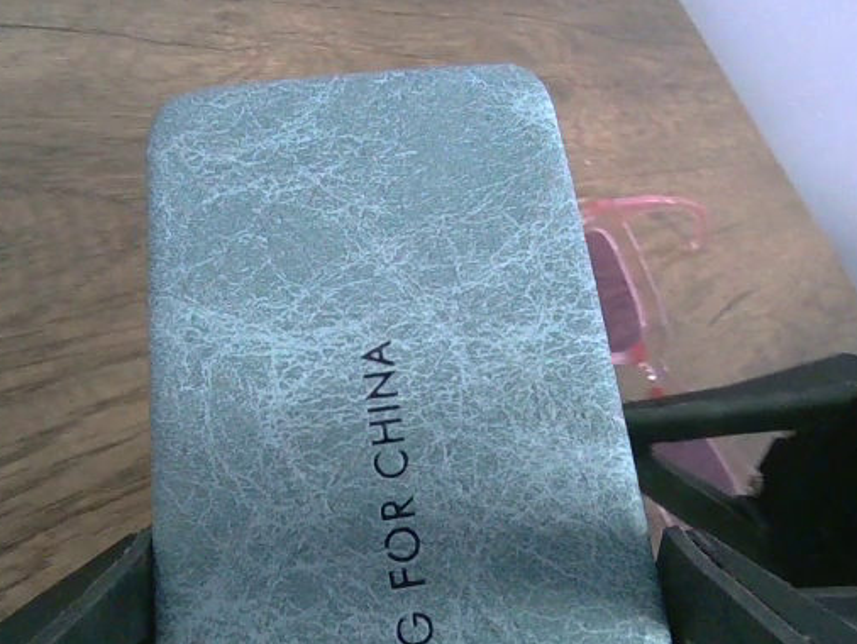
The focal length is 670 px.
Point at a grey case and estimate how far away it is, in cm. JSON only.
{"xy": [402, 539], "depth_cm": 8.5}
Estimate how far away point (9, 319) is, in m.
0.16
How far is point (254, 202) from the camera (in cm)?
9.7
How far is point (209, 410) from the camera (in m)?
0.09
